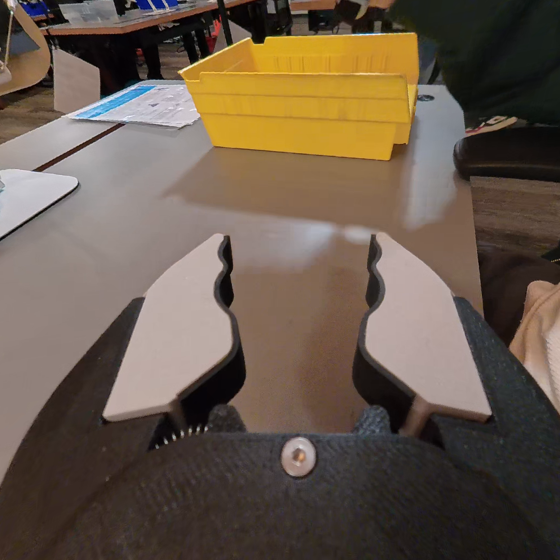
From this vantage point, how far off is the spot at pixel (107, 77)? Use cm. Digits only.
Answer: 210.7
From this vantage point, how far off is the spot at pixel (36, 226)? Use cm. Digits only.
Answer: 35.5
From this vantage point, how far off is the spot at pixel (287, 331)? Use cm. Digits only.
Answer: 22.0
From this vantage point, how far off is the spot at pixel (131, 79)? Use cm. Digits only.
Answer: 239.3
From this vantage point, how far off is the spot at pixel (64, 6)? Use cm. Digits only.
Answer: 198.2
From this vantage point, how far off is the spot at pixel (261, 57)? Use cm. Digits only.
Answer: 48.7
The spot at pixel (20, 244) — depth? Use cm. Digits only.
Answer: 33.4
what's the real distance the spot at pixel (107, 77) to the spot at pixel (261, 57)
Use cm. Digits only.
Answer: 228.4
